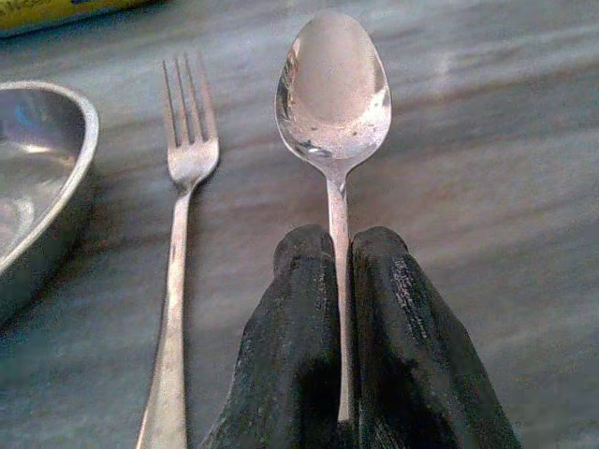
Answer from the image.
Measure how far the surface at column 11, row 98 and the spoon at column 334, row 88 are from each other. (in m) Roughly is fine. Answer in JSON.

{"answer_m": 0.15}

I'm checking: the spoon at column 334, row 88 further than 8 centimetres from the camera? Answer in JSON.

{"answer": true}

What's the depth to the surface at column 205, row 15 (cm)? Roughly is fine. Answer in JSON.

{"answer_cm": 28}

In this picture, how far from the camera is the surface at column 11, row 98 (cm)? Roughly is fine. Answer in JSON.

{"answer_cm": 17}

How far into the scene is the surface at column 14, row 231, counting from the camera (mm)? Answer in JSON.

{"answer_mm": 151}

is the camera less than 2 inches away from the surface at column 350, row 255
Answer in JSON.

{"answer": false}

